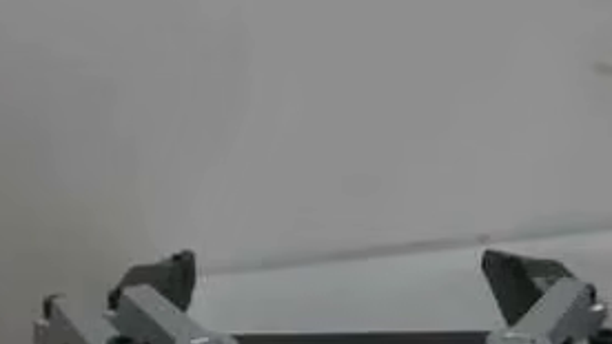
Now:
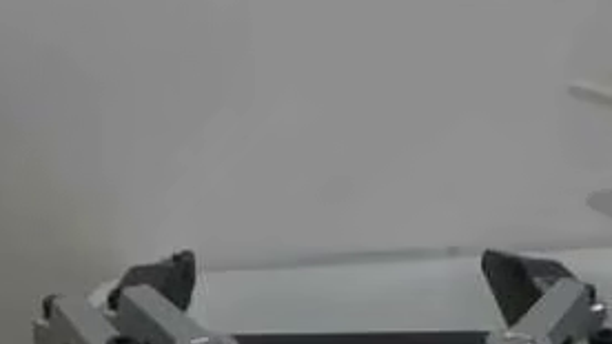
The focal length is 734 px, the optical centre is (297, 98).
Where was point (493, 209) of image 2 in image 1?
[521, 195]
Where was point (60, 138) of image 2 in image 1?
[89, 148]
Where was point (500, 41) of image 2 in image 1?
[518, 27]
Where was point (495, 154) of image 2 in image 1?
[520, 140]
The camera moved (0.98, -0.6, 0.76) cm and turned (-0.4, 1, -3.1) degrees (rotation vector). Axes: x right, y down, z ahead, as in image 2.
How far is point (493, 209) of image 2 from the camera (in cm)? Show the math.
Same point in image 1: (521, 195)
Lens distortion: small
Without the rotation = (521, 195) rotated by (0.4, -1, 3.1) degrees = (501, 201)
Parallax in x = 501 - 493 = 8 px, too small to triangulate
Depth by eye: about 68.8 cm
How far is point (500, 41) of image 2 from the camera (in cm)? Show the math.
Same point in image 1: (518, 27)
Lens distortion: small
Without the rotation = (518, 27) rotated by (0.4, -1, 3.1) degrees = (508, 34)
Parallax in x = 508 - 500 = 8 px, too small to triangulate
Depth by eye: about 66.2 cm
